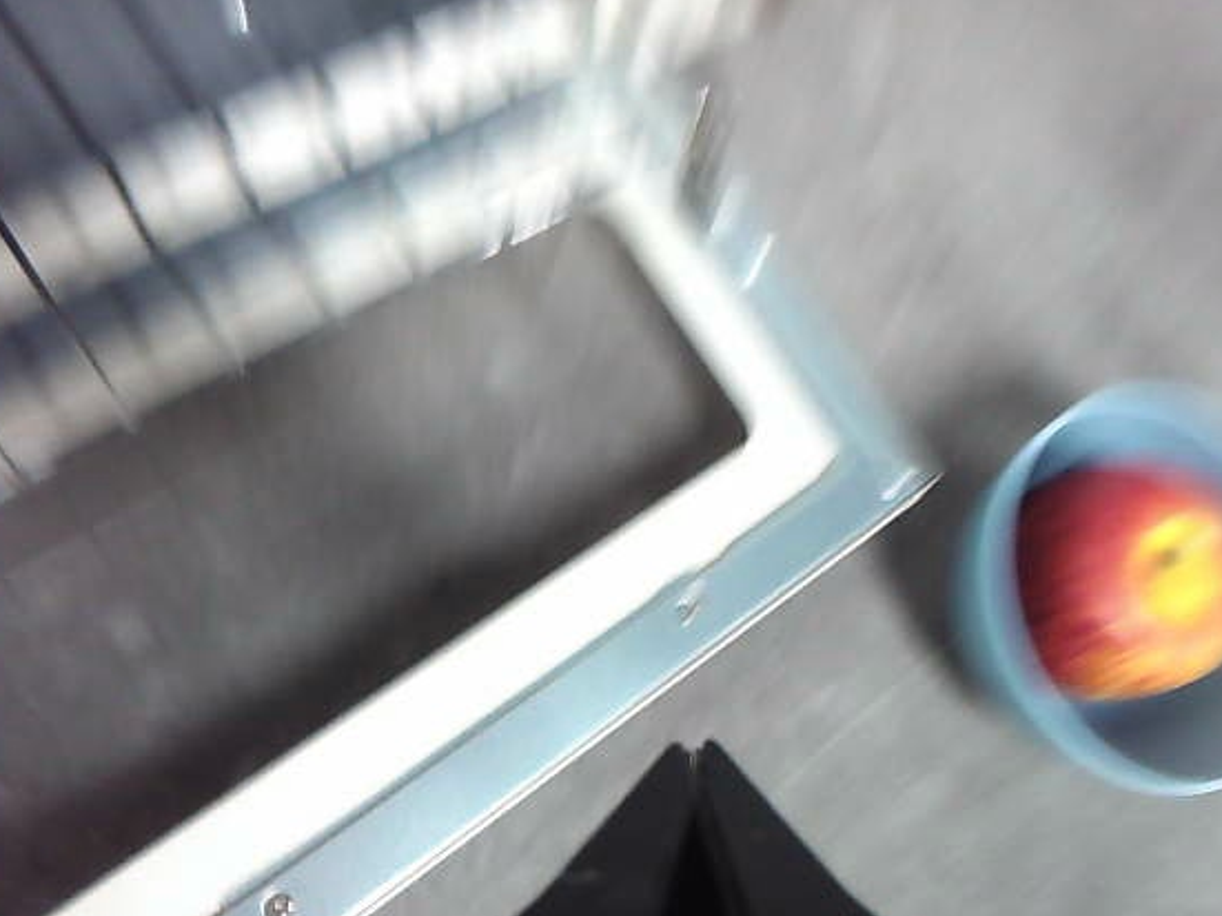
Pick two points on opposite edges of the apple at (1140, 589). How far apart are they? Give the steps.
Real size ~ 7.0 cm
Edge pixels: (1123, 463), (1155, 689)
Size in pixels = sqrt((1155 - 1123)**2 + (689 - 463)**2) = 228 px
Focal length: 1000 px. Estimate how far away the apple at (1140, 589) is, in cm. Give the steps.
Distance from the camera = focal length * real size / size in pixels = 1000 * 7.0 / 228 = 30.7 cm
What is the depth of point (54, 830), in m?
0.256
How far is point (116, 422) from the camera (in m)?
0.281
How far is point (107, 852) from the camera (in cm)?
25.9
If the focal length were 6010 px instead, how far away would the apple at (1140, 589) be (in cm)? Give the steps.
Distance from the camera = focal length * real size / size in pixels = 6010 * 7.0 / 228 = 184.5 cm
